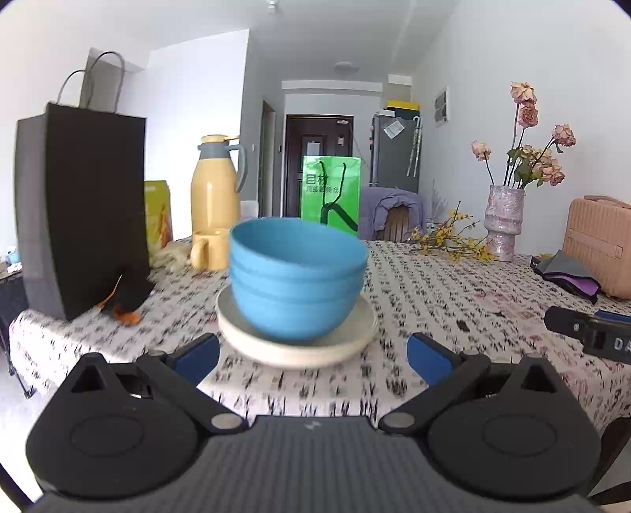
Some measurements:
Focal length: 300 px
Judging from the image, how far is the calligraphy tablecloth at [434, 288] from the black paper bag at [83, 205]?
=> Estimated: 65.2 centimetres.
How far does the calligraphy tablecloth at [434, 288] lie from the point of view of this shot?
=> Roughly 55.7 centimetres.
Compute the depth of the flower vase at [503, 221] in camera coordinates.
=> I'd say 78.2 centimetres.
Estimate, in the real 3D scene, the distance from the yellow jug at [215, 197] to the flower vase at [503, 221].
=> Around 84.9 centimetres, point to point.
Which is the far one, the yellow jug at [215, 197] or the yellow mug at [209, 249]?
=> The yellow jug.
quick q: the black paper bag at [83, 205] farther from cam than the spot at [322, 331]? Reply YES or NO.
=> YES
